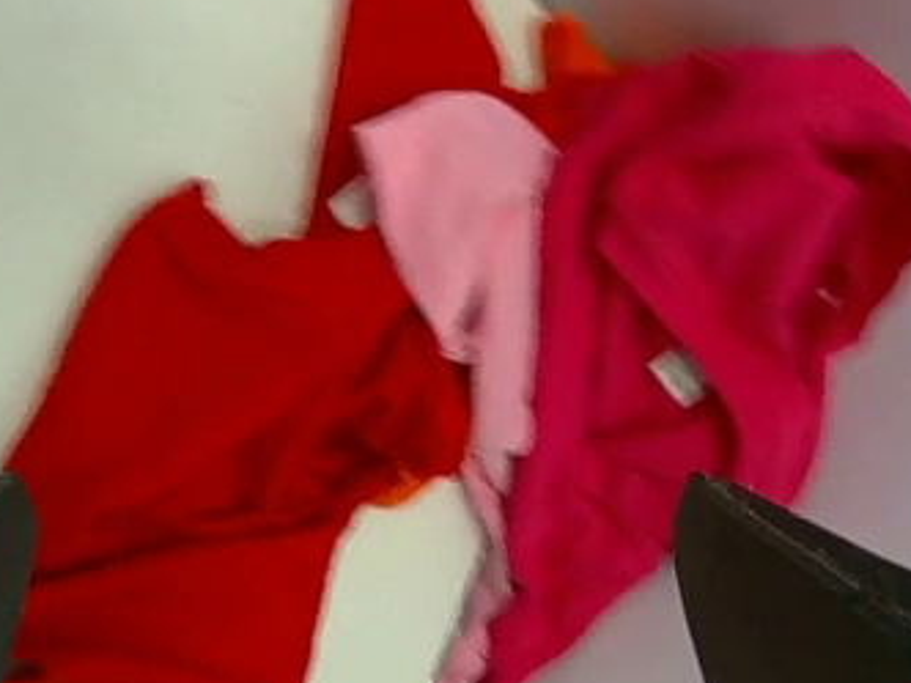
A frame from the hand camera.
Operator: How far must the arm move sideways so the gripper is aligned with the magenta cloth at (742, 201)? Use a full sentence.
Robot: The left/right gap between the gripper fingers and the magenta cloth at (742, 201) measures 6.6 inches right.
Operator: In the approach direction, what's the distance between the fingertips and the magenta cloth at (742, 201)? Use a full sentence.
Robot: In the gripper's forward direction, the gap from the tips to the magenta cloth at (742, 201) measures 10.5 inches.
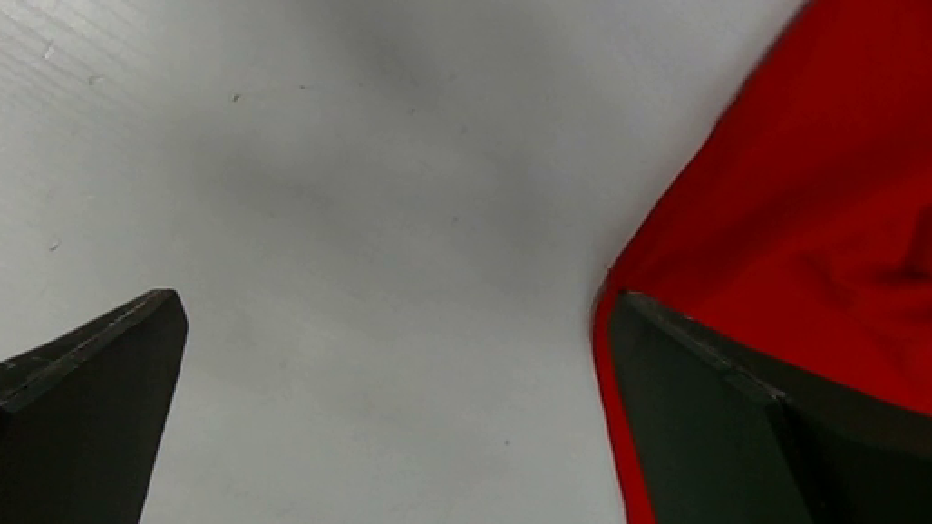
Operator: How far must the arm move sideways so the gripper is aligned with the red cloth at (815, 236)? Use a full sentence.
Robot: The left/right gap between the gripper fingers and the red cloth measures 4.8 inches right.
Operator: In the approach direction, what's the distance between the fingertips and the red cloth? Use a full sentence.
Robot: In the gripper's forward direction, the gap from the tips to the red cloth measures 1.9 inches.
